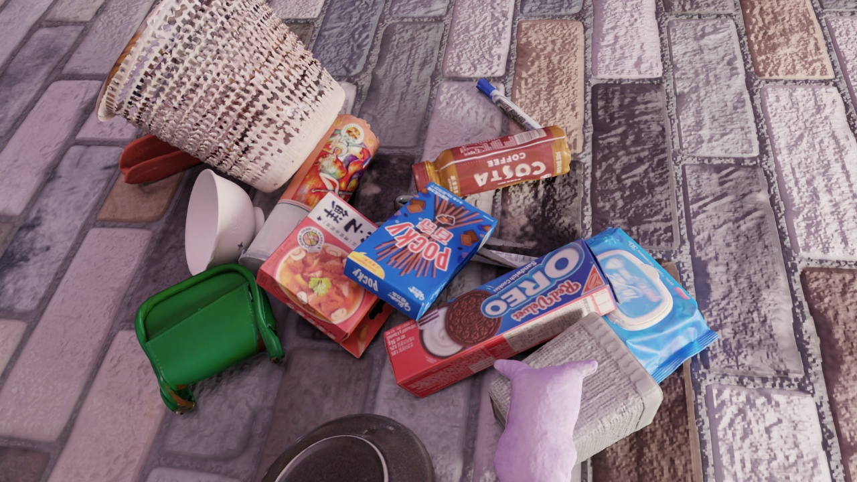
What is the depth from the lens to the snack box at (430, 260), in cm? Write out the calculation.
Opposite edges: (462, 198), (378, 297)
True span parallel to the image plane ≈ 12.7 cm
Span in the image = sqrt((462 - 378)^2 + (297 - 198)^2) = 130 px
Focal length ≈ 610 px
Depth = focal length * true span / span in the image = 610 * 12.7 / 130 = 59.6 cm
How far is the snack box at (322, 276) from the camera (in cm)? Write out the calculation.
Opposite edges: (287, 236), (390, 313)
True span parallel to the image plane ≈ 12.9 cm
Span in the image = sqrt((390 - 287)^2 + (313 - 236)^2) = 129 px
Depth = focal length * true span / span in the image = 610 * 12.9 / 129 = 61.0 cm
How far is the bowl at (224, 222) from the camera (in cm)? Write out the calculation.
Opposite edges: (204, 169), (204, 270)
True span parallel to the image plane ≈ 11.3 cm
Span in the image = 270 - 169 = 101 px
Depth = focal length * true span / span in the image = 610 * 11.3 / 101 = 68.2 cm
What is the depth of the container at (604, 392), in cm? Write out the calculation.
Opposite edges: (499, 422), (623, 341)
True span parallel to the image plane ≈ 12.5 cm
Span in the image = sqrt((623 - 499)^2 + (422 - 341)^2) = 148 px
Depth = focal length * true span / span in the image = 610 * 12.5 / 148 = 51.5 cm
